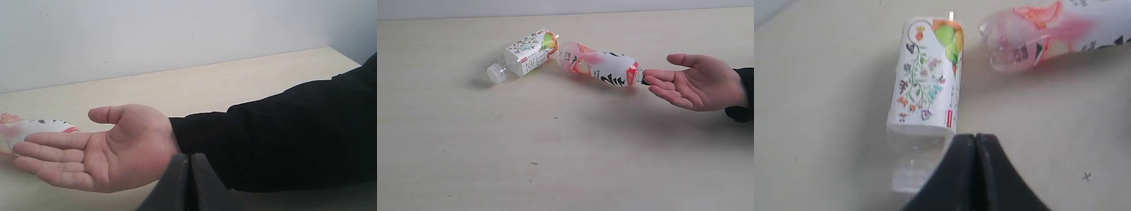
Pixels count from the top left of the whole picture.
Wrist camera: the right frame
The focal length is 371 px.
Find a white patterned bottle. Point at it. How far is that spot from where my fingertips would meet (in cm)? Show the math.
Where the fingertips would meet: at (979, 160), depth ≈ 12.0 cm
White patterned bottle: at (926, 85), depth ≈ 34.1 cm
Forward = object depth − fingertip depth = 34.1 − 12.0 = 22.1 cm
Right of the fingertips ≈ -4.6 cm
Down from the fingertips ≈ -1.0 cm
Straight-line distance = √(forward² + right² + down²) = √(22.1² + (-4.6)² + (-1.0)²) = 22.6 cm
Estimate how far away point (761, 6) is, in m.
0.44
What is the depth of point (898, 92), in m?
0.34
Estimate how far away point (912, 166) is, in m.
0.33
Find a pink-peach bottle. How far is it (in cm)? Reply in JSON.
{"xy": [1074, 26], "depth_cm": 35.7}
